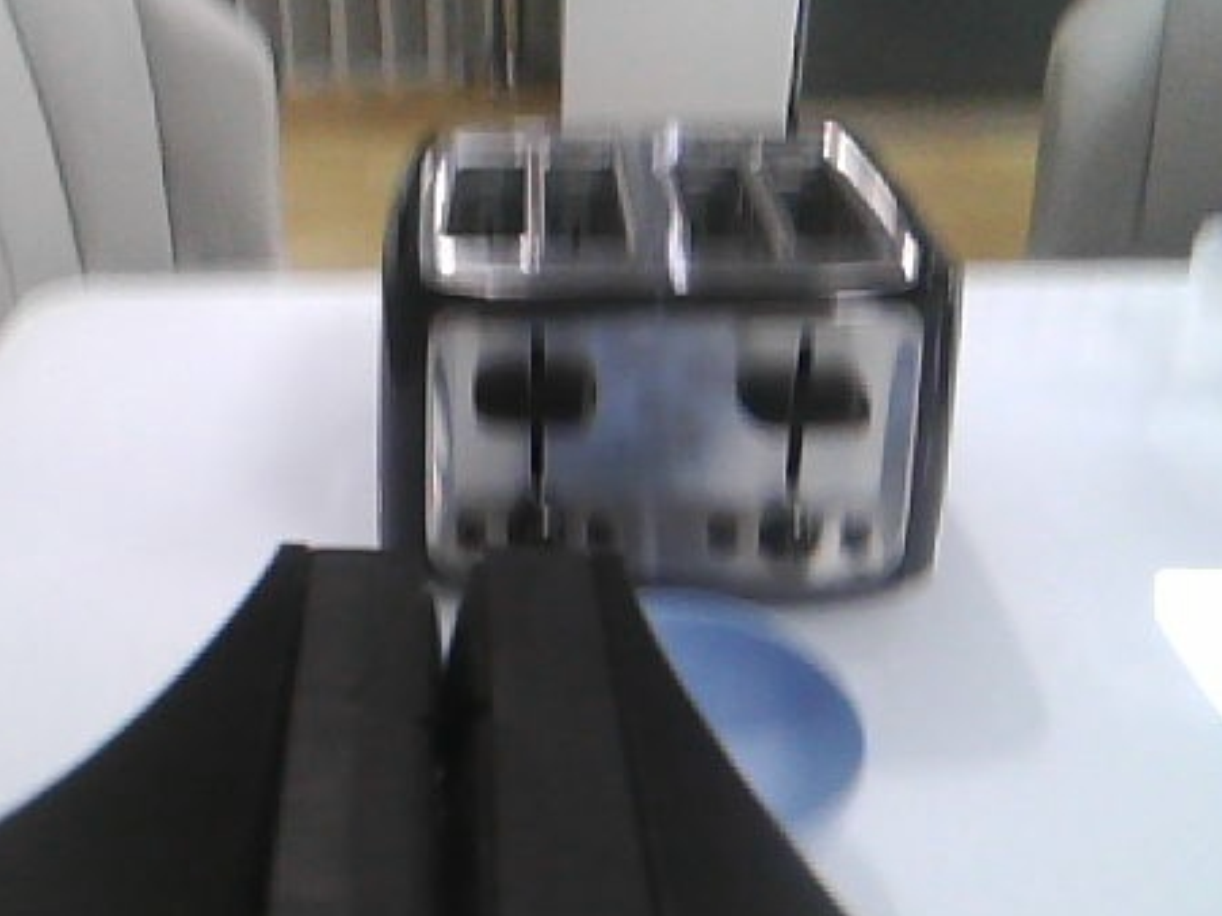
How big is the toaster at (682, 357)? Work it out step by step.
True size ≈ 24.7 cm
Edges: (382, 353), (953, 362)
Size in pixels = √((953 - 382)² + (362 - 353)²) = 571 px
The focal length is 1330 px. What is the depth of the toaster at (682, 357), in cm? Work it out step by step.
Distance from the camera = focal length × true size / size in pixels = 1330 × 24.7 / 571 = 57.5 cm
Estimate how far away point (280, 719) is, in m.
0.088
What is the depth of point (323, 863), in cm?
7.6
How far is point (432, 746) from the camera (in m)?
0.089
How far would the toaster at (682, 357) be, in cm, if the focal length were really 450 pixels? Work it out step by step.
Distance from the camera = focal length × true size / size in pixels = 450 × 24.7 / 571 = 19.5 cm
